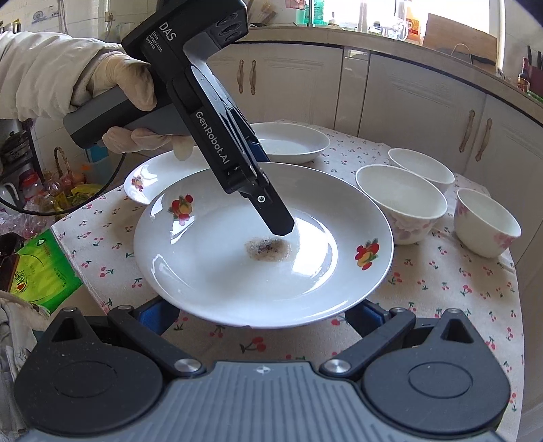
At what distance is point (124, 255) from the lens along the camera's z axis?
0.734 ft

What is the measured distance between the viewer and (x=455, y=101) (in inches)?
21.46

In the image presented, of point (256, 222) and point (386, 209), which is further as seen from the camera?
point (386, 209)

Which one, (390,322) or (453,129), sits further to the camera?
(453,129)

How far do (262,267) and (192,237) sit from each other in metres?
0.054

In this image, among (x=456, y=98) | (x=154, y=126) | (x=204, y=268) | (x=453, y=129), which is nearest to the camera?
(x=204, y=268)

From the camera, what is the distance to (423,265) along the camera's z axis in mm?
232

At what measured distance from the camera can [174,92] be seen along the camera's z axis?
0.428ft

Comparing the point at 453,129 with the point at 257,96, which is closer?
the point at 453,129

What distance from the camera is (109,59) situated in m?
0.147

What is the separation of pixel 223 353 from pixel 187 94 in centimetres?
16.7

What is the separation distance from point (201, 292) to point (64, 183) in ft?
5.030

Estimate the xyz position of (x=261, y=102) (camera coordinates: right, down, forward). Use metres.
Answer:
(-0.037, -0.463, 0.920)

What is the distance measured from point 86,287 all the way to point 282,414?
23.1cm

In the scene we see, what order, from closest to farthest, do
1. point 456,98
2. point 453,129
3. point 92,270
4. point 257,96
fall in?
point 92,270 → point 456,98 → point 453,129 → point 257,96

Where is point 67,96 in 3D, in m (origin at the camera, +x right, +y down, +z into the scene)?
(-0.184, -0.118, 0.153)

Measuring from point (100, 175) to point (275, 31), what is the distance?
135.2cm

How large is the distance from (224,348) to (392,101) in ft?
2.623

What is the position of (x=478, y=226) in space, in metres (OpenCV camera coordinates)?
(0.238, 0.003, 0.220)

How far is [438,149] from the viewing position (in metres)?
0.649

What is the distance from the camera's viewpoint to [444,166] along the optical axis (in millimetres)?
328

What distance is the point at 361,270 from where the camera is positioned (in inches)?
5.57

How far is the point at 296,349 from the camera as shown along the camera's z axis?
0.159 meters
